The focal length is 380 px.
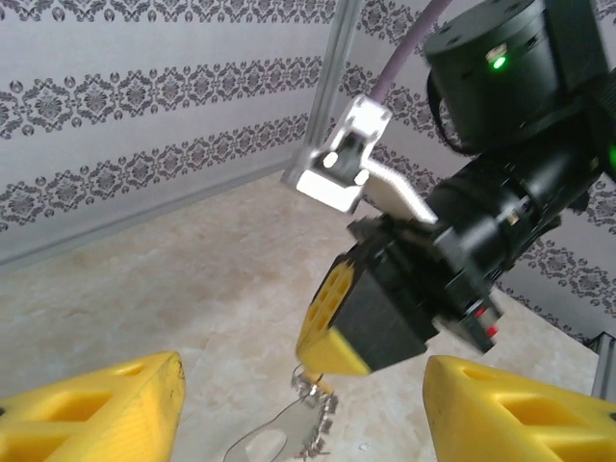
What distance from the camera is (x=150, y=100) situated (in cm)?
59.1

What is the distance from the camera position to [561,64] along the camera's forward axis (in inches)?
7.00

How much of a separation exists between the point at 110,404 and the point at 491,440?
0.07m

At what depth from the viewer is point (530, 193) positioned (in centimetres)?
20.0

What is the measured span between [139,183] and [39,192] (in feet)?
0.51

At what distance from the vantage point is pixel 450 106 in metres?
0.20

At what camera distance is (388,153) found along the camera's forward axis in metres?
0.86

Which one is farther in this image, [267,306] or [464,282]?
[267,306]

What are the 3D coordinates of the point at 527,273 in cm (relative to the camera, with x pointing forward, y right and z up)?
(74.7, 45.0, -7.9)

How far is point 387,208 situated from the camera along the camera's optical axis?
0.720 ft

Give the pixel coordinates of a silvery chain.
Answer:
[326,417]

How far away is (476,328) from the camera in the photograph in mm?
182

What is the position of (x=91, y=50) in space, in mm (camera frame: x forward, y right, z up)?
(490, -274, 240)

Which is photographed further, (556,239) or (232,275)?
(556,239)

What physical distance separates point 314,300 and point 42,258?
503 mm

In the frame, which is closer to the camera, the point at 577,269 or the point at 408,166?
the point at 577,269

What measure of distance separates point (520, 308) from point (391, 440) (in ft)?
1.29

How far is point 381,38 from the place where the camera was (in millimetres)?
769
